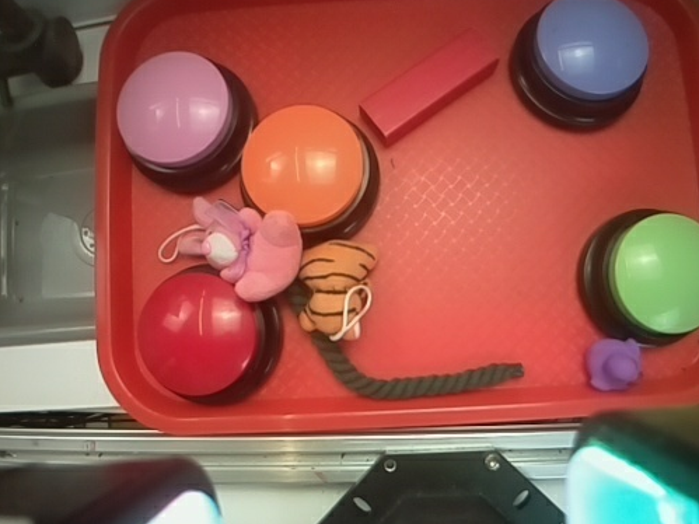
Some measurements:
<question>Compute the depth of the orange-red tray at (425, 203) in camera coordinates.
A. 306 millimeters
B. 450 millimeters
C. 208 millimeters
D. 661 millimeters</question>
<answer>A.</answer>
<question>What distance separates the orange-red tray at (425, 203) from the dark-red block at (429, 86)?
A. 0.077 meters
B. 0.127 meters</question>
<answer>A.</answer>
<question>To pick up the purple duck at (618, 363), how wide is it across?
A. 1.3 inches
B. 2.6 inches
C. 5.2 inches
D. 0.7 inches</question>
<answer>A.</answer>
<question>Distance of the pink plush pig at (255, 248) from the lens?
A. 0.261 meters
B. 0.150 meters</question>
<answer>A.</answer>
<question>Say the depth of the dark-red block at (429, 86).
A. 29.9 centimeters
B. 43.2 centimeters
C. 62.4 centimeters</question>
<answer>A.</answer>
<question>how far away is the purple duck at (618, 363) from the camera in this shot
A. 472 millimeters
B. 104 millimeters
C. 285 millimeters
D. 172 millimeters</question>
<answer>C.</answer>
